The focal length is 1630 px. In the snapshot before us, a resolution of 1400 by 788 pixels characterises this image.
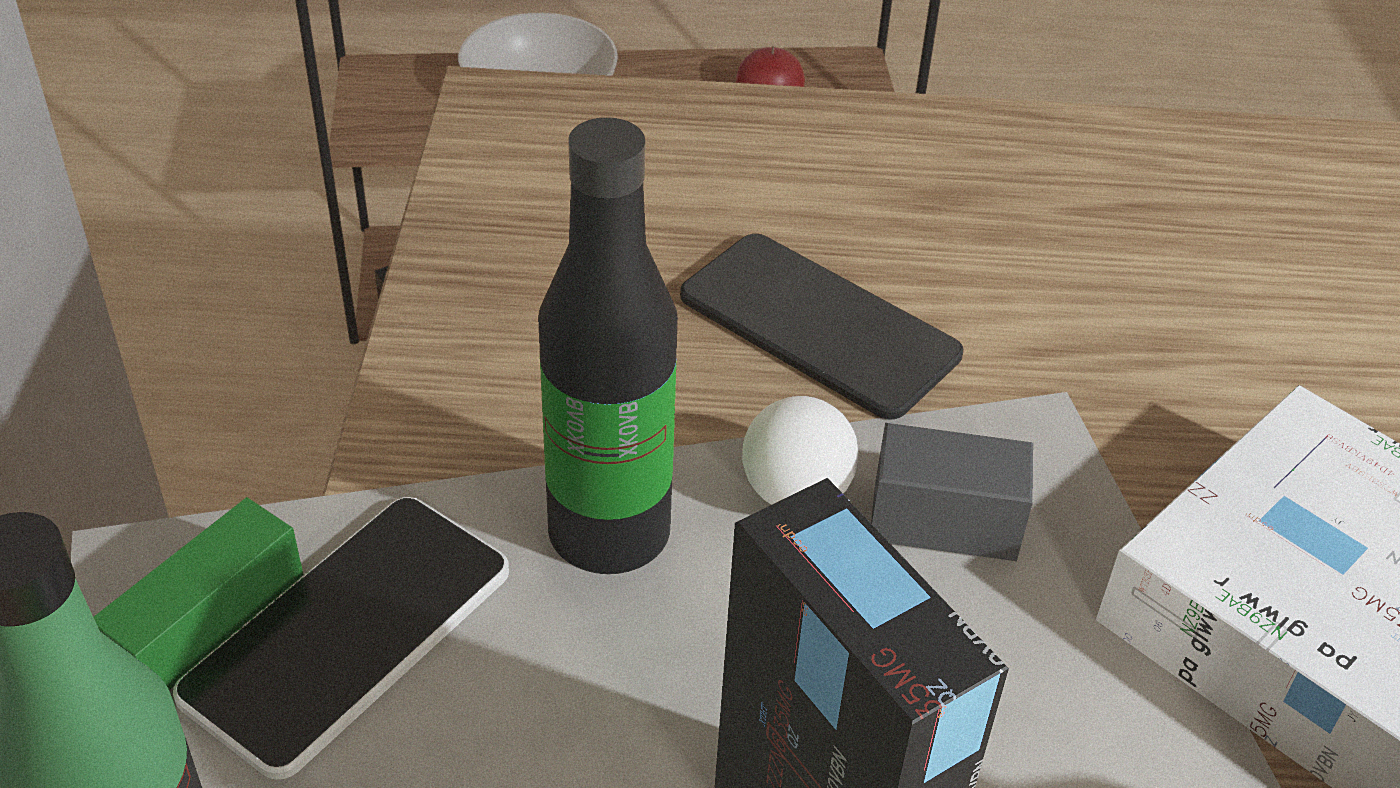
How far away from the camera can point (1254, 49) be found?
97.94 inches

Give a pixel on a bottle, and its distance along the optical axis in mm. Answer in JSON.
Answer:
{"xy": [608, 365], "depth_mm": 680}

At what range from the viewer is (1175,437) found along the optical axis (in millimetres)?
856

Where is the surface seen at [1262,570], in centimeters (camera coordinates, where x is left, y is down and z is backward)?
(-25.0, 7.8, -72.5)

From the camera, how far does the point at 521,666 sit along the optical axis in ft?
2.421

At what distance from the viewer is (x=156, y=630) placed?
701 mm

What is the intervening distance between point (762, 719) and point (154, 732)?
0.715ft

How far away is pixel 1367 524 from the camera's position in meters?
0.746

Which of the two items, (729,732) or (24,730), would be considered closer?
(24,730)

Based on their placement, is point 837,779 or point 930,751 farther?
point 837,779

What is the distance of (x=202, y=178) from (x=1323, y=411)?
1.707m

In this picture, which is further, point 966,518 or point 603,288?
point 966,518

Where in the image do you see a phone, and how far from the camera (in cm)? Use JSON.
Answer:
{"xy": [823, 325], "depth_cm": 89.5}

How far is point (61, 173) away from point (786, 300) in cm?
57.2

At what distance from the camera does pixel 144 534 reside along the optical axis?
78.5 centimetres

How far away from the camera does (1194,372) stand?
892 mm

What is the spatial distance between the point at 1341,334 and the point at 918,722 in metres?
0.517

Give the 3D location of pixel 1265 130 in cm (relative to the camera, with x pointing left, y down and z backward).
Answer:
(-36.6, -17.0, -105.6)

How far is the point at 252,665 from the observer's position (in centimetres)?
72.3
